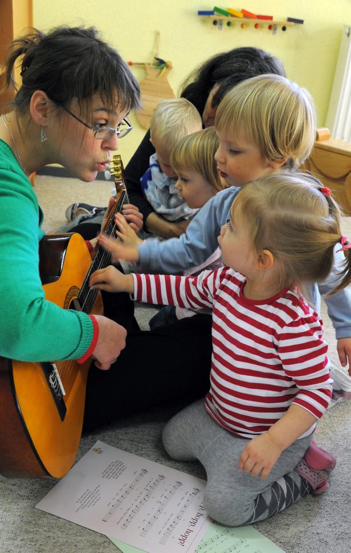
[INFO] the red and white striped shirt depth from viewpoint: 1.5m.
[INFO] sensor-to-green paper sheet distance: 1.5m.
[INFO] the guitar strings at [93, 292] / the red and white striped shirt at [252, 349] distance: 0.4m.
[INFO] the guitar strings depth estimate: 1.8m.
[INFO] distance from camera to the wooden hanging toy: 3.4m.
[INFO] the woman's eyeglasses camera distance: 1.6m.
[INFO] estimated depth of pixel [188, 457]: 1.7m.
